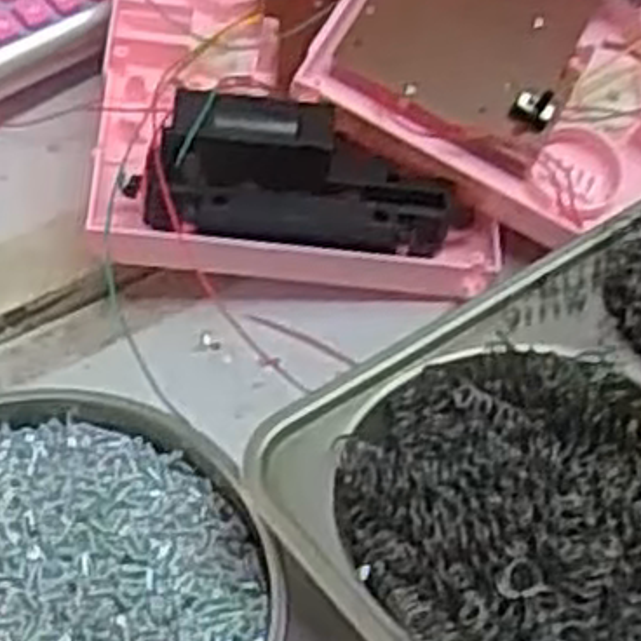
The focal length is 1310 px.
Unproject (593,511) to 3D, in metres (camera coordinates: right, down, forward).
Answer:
(0.068, 0.048, 0.333)

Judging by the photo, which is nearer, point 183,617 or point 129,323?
point 183,617

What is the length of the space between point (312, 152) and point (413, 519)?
128mm

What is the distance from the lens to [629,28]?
451 millimetres

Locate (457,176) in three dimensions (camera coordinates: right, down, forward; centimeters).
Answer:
(4.3, -4.6, 42.3)

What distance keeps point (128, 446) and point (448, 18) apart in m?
0.185

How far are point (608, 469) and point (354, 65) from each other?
164 millimetres

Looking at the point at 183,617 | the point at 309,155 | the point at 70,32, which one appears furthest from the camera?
the point at 70,32

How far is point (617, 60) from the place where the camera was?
1.470ft

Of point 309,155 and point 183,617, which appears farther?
point 309,155

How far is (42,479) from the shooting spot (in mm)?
360

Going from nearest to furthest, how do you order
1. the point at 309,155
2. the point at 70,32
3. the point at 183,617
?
the point at 183,617 < the point at 309,155 < the point at 70,32

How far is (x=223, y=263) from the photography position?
0.415 meters

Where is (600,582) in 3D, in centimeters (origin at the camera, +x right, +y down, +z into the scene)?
(6.7, 6.3, 32.0)

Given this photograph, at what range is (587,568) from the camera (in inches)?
12.69

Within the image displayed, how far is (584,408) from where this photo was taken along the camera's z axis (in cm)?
35.6

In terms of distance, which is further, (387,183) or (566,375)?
(387,183)

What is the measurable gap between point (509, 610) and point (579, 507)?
0.119ft

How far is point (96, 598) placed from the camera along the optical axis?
341mm

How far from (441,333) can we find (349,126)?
0.085 meters

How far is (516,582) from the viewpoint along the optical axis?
1.046 feet

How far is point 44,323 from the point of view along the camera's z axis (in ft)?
1.404

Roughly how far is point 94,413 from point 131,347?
0.152ft
